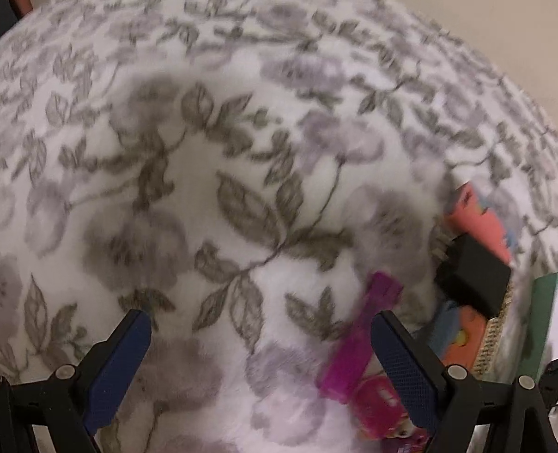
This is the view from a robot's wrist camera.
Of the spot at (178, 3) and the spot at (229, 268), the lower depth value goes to the spot at (229, 268).
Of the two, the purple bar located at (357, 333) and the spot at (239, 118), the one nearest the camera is the purple bar located at (357, 333).
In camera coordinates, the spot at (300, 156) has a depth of 7.6 in.
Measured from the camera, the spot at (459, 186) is 8.0 in away.
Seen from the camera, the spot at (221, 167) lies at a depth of 7.2 in.
